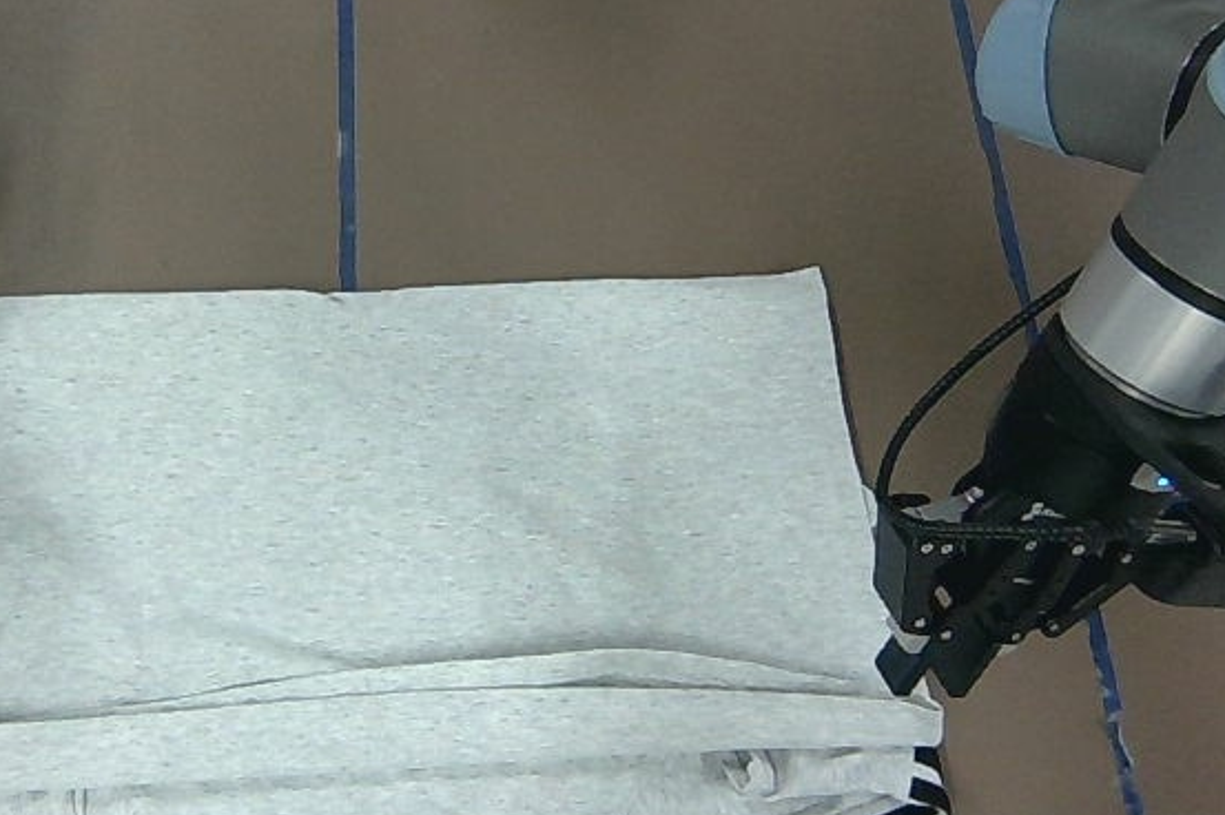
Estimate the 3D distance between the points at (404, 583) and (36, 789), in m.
0.21
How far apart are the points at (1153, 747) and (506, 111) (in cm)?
51.3
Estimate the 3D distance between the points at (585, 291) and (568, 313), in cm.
1.7
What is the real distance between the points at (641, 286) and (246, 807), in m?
0.36
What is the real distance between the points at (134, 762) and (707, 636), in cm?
30.1
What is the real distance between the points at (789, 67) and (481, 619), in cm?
41.1
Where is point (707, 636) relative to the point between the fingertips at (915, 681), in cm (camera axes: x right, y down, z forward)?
-7.4, 0.4, 11.8
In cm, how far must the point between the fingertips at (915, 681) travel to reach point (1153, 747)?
20.8
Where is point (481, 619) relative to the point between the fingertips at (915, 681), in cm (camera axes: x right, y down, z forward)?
-19.4, -0.5, 12.3
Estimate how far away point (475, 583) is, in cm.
81.9
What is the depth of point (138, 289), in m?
0.89
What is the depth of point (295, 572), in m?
0.82
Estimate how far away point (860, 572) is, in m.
0.83
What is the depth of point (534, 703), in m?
0.77
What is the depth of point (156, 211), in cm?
91.3
